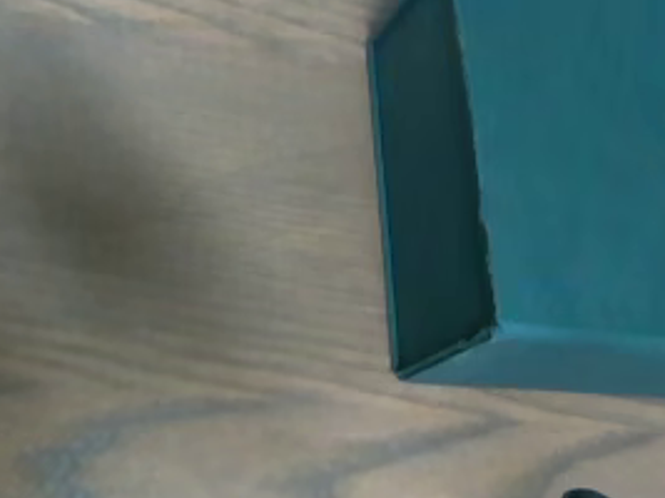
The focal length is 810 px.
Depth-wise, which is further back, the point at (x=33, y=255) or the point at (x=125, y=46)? the point at (x=125, y=46)
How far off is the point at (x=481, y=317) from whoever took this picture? 321 millimeters
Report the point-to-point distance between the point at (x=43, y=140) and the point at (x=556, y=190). 218 millimeters
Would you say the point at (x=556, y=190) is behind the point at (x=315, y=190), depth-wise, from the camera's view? nope
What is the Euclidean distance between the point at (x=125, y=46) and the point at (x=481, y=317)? 209 millimeters
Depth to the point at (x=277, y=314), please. 366 millimeters
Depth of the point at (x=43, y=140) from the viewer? 350 millimeters
